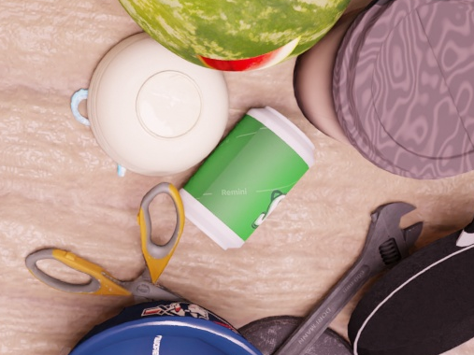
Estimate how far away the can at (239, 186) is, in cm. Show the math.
Endpoints: (292, 122), (199, 229)
Physical span ≈ 14.8 cm
Span in the image = sqrt((292 - 199)^2 + (229 - 122)^2) = 142 px
Focal length ≈ 860 px
Depth = focal length * physical span / span in the image = 860 * 14.8 / 142 = 89.6 cm
